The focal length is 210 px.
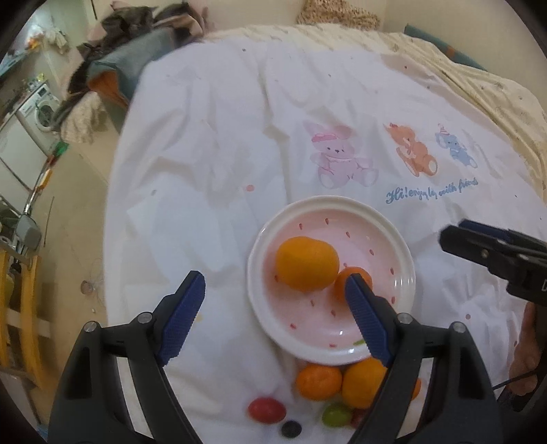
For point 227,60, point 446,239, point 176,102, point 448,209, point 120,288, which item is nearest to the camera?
point 446,239

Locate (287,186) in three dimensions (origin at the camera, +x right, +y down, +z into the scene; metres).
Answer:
(0.020, -0.049, 0.284)

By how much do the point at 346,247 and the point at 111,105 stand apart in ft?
1.530

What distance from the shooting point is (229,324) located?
0.630ft

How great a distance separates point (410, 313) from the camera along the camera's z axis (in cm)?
20.5

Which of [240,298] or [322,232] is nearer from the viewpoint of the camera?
[240,298]

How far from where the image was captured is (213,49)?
0.464 m

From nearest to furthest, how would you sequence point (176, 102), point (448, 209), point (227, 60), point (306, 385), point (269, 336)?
point (306, 385) → point (269, 336) → point (448, 209) → point (176, 102) → point (227, 60)

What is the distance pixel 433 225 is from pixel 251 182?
0.273m

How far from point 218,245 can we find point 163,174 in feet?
0.458

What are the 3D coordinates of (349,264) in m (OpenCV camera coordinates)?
(0.093, 0.052, 0.245)

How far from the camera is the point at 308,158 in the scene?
1.015ft

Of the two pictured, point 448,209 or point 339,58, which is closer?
point 448,209

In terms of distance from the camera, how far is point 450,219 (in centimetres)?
26.1

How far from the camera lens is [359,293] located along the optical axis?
0.092m

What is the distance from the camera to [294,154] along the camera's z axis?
310mm

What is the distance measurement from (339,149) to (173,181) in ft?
0.865

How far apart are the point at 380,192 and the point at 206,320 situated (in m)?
0.283

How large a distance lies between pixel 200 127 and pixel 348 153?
0.256 metres

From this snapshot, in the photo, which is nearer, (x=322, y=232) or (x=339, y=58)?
(x=322, y=232)

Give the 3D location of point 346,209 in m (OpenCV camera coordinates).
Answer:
(0.094, -0.016, 0.261)

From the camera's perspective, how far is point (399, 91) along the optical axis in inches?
16.84

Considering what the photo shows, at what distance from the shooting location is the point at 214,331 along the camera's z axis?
185 millimetres
